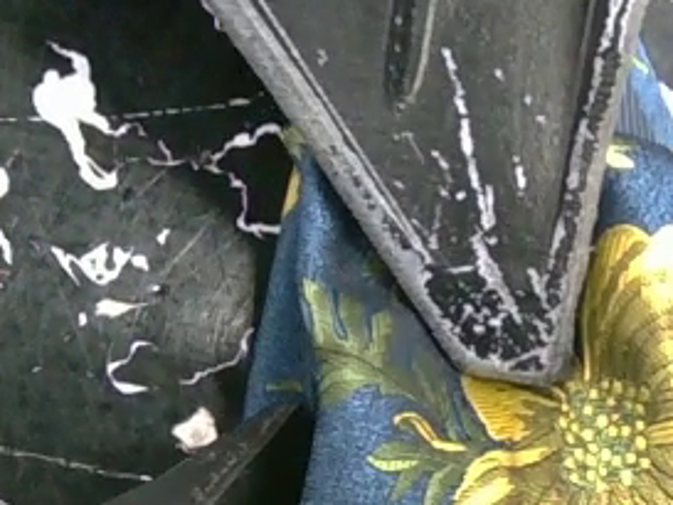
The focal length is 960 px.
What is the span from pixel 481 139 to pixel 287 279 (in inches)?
1.81

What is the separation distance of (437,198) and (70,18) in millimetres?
82

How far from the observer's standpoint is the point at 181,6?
0.546 ft

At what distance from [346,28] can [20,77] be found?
0.076 m

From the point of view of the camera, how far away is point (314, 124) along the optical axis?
0.355 feet

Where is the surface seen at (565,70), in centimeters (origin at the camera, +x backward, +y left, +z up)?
(-10.4, -2.5, 2.0)

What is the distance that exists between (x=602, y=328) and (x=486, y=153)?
0.028 metres

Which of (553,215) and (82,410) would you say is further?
(82,410)

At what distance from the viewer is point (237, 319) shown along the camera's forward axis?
6.24 inches

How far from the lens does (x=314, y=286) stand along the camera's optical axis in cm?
12.6

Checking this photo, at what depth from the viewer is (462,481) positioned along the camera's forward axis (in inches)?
4.58

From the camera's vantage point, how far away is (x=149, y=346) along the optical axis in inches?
6.16

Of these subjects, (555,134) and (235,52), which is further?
(235,52)

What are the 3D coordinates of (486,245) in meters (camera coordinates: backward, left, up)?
(-0.111, -0.018, 0.001)

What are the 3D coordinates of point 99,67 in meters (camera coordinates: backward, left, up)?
(-0.163, 0.037, 0.029)

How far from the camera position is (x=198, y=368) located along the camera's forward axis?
0.514 ft

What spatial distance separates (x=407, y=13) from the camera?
10.4 centimetres

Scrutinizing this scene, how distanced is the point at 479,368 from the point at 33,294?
74 millimetres

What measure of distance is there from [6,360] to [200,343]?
0.029 metres

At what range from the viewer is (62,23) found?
0.537ft
